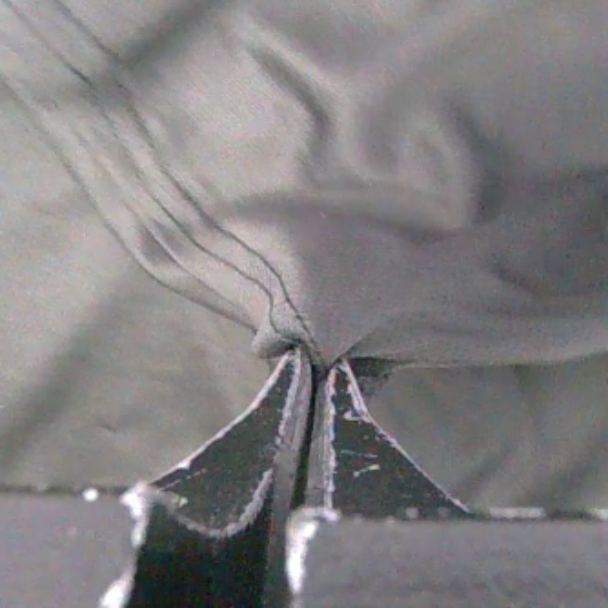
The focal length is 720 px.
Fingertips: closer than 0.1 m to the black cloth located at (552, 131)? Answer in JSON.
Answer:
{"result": true}
